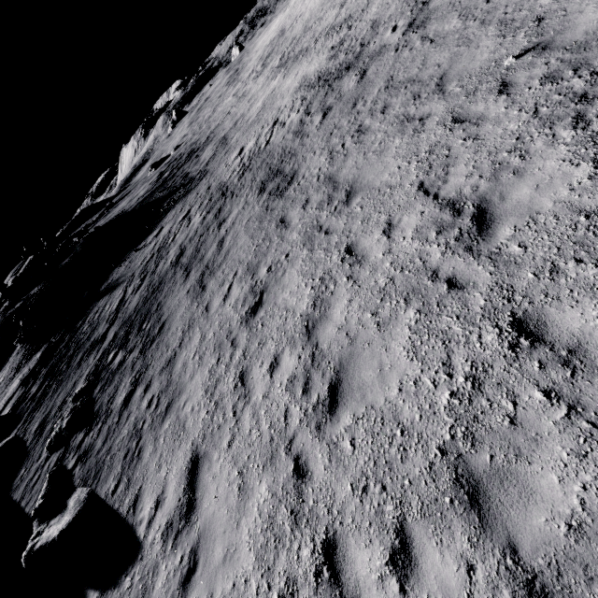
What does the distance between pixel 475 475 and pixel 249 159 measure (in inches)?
717

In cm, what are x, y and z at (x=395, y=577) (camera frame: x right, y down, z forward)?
(116, 334, 358)

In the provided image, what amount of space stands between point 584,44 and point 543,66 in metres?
0.65

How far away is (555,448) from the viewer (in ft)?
10.8

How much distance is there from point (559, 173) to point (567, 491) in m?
4.73

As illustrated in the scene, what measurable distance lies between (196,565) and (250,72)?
5978 centimetres

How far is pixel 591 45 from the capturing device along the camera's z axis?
19.3 feet

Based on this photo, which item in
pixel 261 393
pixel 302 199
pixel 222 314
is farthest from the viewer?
pixel 302 199

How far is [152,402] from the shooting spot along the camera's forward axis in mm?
9531

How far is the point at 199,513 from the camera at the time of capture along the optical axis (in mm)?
6059

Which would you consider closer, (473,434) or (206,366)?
(473,434)

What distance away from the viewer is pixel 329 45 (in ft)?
65.2

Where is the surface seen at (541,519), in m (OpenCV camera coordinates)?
(2.51, 2.28, 3.09)

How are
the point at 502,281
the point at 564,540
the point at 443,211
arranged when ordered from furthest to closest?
the point at 443,211 → the point at 502,281 → the point at 564,540

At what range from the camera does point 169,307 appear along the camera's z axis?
1270cm

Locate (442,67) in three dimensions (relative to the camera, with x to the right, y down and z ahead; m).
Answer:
(4.35, -7.01, 9.06)

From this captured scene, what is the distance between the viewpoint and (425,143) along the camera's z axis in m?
7.67

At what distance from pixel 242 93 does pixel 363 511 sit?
46.6 m

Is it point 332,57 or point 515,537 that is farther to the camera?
point 332,57

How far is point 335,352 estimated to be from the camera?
596 centimetres

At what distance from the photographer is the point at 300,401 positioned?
19.4ft

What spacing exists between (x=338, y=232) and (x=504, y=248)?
13.3ft

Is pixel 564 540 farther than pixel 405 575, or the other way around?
pixel 405 575
